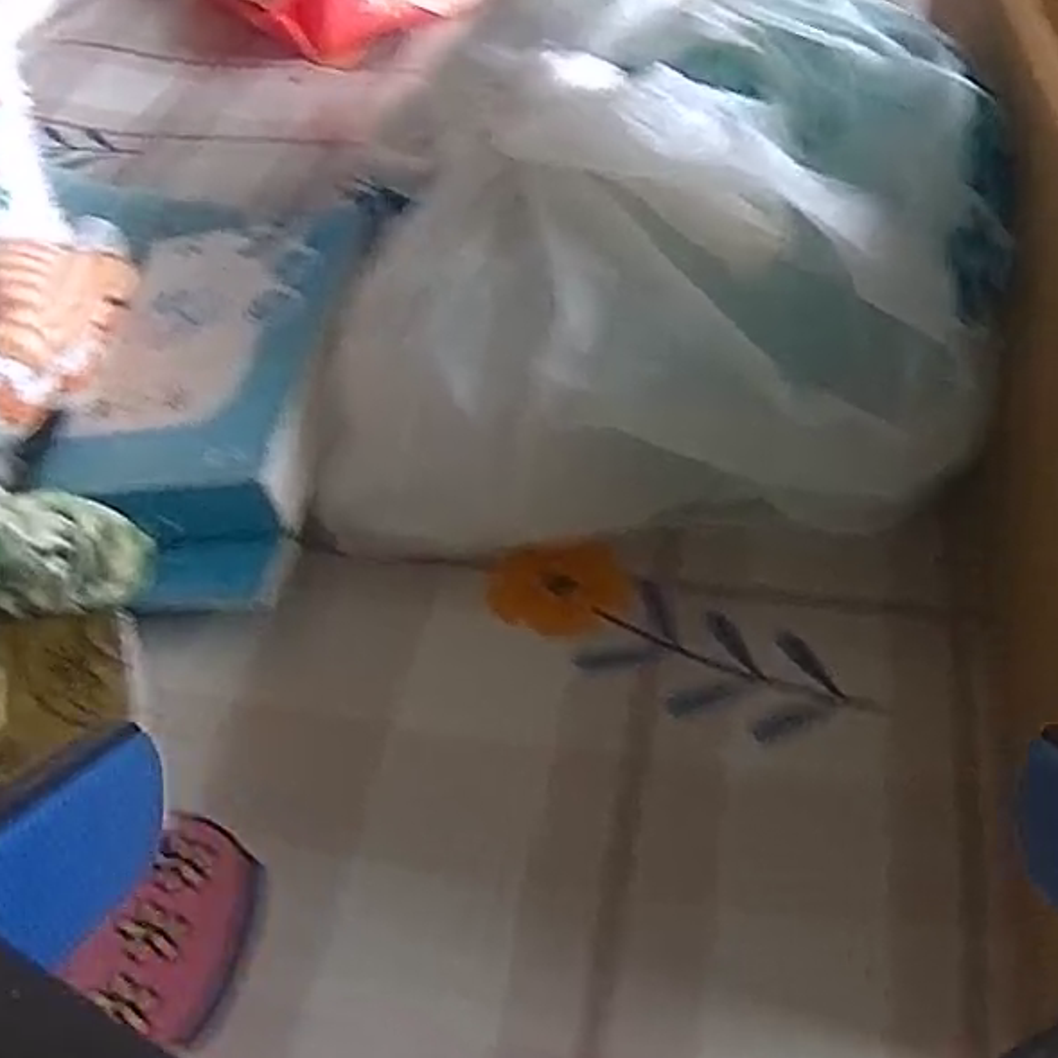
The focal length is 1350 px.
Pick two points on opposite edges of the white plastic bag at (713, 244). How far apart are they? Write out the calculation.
Actual size ≈ 14.8 cm
Opposite edges: (405, 219), (1003, 268)
Size in pixels = √((1003 - 405)² + (268 - 219)²) = 600 px
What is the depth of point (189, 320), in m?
0.36
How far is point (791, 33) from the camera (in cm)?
32.4
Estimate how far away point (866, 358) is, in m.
0.29
